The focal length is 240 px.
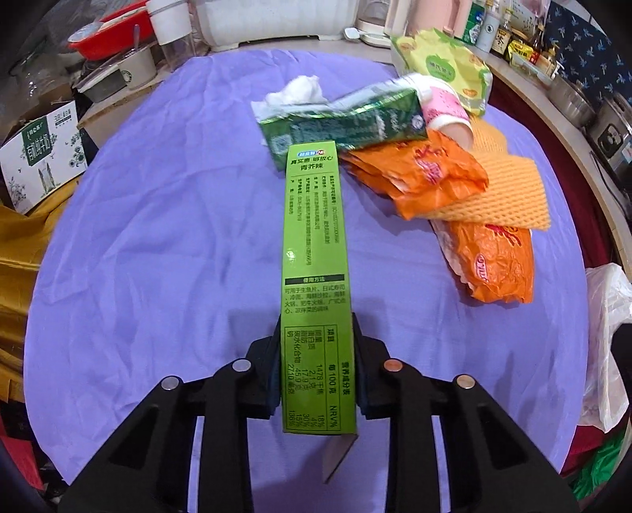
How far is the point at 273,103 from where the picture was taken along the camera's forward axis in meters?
0.19

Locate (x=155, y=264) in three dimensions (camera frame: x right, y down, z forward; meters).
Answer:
(-0.118, 0.006, 0.149)

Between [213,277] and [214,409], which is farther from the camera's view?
[213,277]

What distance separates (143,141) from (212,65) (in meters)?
0.20

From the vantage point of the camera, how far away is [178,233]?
15.9 cm

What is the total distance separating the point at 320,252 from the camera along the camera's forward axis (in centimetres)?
10.2

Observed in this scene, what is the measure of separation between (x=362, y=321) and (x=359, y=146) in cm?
11.8

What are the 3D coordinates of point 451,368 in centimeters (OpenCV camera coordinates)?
(9.1, 7.6, 13.3)

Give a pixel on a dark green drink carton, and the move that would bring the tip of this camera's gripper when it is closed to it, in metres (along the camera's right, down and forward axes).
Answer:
[348,126], offset (0.021, -0.122, 0.016)

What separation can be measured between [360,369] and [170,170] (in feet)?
0.71

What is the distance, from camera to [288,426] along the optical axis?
0.08 metres

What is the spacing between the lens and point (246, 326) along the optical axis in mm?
138

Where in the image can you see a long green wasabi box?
(314, 253)

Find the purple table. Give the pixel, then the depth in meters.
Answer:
[158,257], 0.151 meters

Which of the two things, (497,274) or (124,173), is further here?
(124,173)

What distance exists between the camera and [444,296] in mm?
153

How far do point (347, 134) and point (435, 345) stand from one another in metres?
0.15

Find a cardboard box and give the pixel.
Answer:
(40, 154)

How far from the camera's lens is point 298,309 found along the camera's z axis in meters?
0.09

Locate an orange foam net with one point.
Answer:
[510, 190]

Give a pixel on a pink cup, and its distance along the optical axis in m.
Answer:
(446,107), 0.183 m

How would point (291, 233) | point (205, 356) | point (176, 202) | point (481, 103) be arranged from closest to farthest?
point (291, 233) < point (205, 356) < point (176, 202) < point (481, 103)

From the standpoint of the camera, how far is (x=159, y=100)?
23.9 cm
